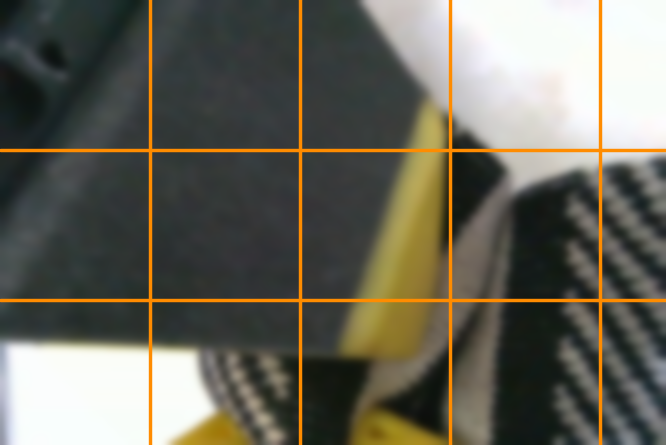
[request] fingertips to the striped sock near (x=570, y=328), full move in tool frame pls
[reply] 50 millimetres to the right, 26 millimetres up, 0 millimetres back
